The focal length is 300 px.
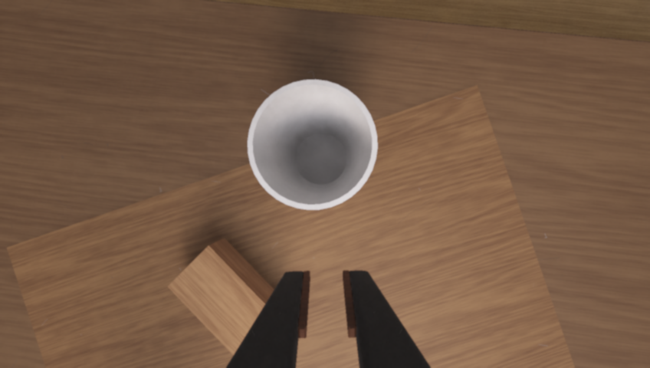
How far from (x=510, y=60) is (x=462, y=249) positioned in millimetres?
178

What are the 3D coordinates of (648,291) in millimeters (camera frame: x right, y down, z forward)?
(290, 97, 267)

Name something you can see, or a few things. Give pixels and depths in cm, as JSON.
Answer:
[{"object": "block", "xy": [223, 292], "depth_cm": 24.7}, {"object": "cup", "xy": [312, 144], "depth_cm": 27.4}]

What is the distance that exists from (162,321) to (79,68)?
257 mm

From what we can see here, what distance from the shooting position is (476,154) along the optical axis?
0.272 m

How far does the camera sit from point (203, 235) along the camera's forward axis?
28.2 cm

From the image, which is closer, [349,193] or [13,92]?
[349,193]

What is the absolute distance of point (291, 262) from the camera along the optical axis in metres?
0.279

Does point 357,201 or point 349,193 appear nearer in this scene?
point 349,193

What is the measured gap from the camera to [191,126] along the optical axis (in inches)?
11.15

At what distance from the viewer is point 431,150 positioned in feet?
0.899

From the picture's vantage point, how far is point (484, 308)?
0.894 ft

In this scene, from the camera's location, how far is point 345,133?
0.784 feet

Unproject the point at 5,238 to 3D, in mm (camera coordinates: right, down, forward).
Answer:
(-312, 53, 291)

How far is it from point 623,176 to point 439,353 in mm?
231

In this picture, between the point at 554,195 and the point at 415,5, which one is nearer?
the point at 554,195

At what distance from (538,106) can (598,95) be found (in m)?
0.053

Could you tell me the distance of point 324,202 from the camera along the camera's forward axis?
0.583 feet
